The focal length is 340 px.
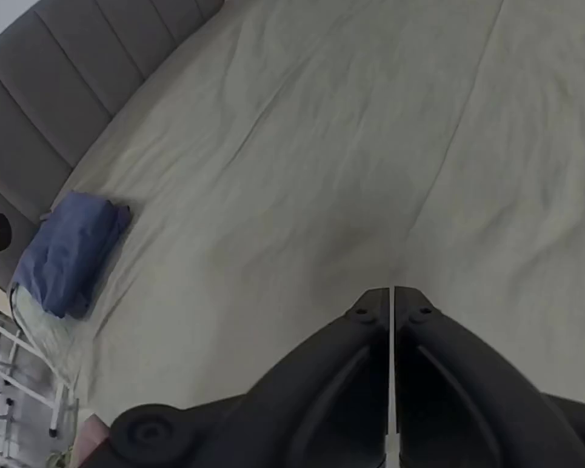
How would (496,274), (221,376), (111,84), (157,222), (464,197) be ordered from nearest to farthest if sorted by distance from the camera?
(496,274)
(464,197)
(221,376)
(157,222)
(111,84)

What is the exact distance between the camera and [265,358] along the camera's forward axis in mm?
278

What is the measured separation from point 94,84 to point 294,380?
907mm

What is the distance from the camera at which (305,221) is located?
1.078 feet

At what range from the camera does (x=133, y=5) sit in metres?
0.752

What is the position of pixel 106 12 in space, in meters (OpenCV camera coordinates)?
(-0.522, -0.509, 0.698)

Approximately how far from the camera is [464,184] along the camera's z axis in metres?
0.265

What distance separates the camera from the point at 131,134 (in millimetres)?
647

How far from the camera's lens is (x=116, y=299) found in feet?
1.316

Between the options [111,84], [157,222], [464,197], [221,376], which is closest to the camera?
[464,197]

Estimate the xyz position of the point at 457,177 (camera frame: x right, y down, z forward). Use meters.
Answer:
(0.142, -0.046, 0.271)

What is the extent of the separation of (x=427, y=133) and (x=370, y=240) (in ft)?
0.420

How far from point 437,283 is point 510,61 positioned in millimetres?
280

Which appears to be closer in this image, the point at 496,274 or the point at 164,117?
the point at 496,274

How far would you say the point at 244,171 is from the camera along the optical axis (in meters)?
0.411

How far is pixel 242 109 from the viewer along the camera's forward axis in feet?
1.621

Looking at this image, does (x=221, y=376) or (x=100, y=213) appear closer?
(x=221, y=376)

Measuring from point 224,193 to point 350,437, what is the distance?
0.357m

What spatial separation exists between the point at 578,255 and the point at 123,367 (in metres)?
0.434

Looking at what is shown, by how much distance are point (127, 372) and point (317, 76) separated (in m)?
0.444

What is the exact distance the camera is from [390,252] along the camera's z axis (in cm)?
27.0

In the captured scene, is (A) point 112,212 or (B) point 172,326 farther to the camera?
(A) point 112,212

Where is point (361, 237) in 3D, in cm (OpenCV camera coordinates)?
(5.8, 0.3, 29.1)
